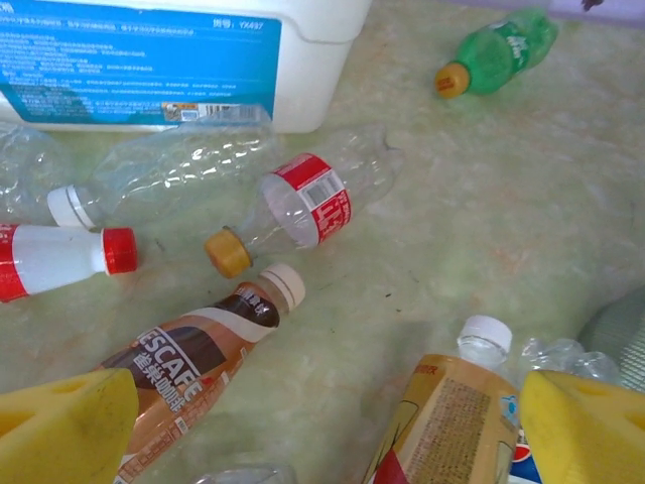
1. In the wrist camera image, does the brown coffee bottle seen at (x=181, y=368) need to be moved right or left to be at the yellow-labelled bottle seen at (x=454, y=424)?
Right.
2. hey, in this photo is the green bottle seen at (x=499, y=50) on the left or right side of the brown coffee bottle seen at (x=181, y=368)?
Right.
3. Is the brown coffee bottle seen at (x=181, y=368) down or up from the green bottle seen at (x=499, y=50), going by the image?
Down.
4. in the photo, does the yellow-labelled bottle seen at (x=454, y=424) have to go down or up to get to the green bottle seen at (x=499, y=50)?
Up.
5. Thinking about the green bottle seen at (x=499, y=50), would the yellow-labelled bottle seen at (x=454, y=424) need to go farther away from the camera or closer to the camera to end up in the same spot?
Farther.
6. Imagine the robot picked up the green bottle seen at (x=499, y=50) and placed it at the brown coffee bottle seen at (x=181, y=368). Would it have moved the object closer to the camera or farther from the camera?
Closer.
